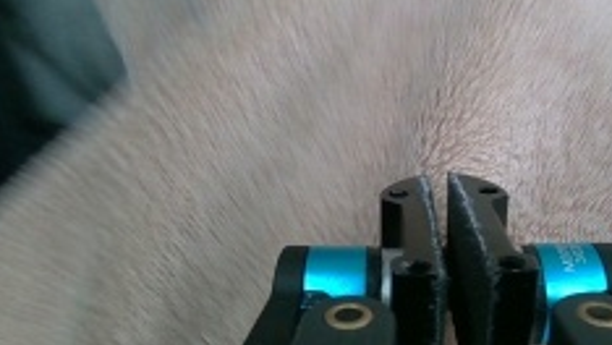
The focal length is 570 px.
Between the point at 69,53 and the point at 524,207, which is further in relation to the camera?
the point at 69,53

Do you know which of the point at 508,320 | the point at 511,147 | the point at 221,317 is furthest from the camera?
the point at 511,147

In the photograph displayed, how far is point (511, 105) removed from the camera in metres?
0.164

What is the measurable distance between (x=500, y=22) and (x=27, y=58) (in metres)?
0.215

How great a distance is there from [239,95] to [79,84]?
0.141 meters

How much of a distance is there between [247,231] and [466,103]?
0.245ft

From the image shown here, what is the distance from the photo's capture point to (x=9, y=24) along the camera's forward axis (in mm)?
293

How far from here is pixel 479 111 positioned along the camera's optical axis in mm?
164

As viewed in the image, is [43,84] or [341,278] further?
[43,84]

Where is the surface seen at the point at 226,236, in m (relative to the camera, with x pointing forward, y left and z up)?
(0.146, 0.019, -0.016)

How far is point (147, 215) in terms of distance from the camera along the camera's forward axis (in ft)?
0.502

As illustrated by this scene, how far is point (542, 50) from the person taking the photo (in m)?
0.172

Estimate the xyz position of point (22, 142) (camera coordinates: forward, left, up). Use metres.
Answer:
(0.257, 0.118, 0.012)

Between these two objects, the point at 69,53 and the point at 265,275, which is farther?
the point at 69,53

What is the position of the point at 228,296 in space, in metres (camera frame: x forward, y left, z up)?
(0.136, 0.018, -0.029)

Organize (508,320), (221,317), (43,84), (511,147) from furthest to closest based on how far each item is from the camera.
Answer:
(43,84) > (511,147) > (221,317) > (508,320)

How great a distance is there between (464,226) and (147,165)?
10.0cm

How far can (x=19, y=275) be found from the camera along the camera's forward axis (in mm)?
147

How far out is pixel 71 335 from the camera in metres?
0.133

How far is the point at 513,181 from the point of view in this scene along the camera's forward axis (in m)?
0.151

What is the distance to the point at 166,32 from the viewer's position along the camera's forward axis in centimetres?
19.1

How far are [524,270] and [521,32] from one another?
12.4cm

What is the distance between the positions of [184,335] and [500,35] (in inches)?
5.08
